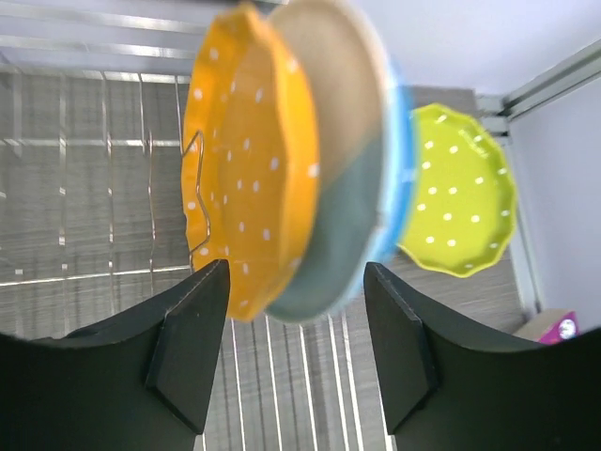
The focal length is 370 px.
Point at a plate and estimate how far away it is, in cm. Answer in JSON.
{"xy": [462, 225], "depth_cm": 41.9}
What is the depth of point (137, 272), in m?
0.311
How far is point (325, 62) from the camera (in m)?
0.201
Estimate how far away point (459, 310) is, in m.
0.408
